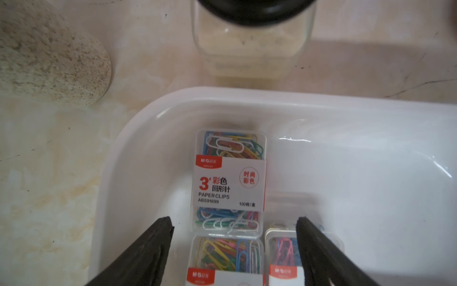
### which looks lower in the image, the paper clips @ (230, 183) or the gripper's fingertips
The gripper's fingertips.

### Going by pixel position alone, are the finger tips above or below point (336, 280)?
Above.

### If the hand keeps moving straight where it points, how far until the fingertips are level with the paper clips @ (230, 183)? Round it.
2cm.

